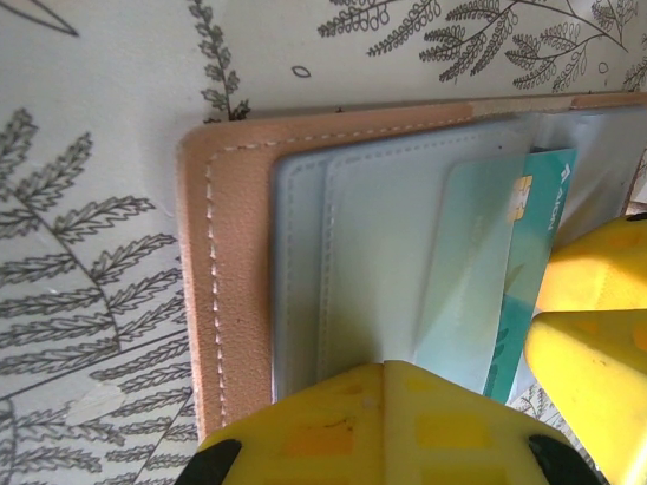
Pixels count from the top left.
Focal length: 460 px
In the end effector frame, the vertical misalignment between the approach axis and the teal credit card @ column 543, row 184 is 30mm up.
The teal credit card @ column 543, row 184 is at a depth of 114mm.
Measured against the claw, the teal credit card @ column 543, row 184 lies right.
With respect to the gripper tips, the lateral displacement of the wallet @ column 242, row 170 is 20mm to the left.
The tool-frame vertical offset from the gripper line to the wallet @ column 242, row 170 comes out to 50mm up.
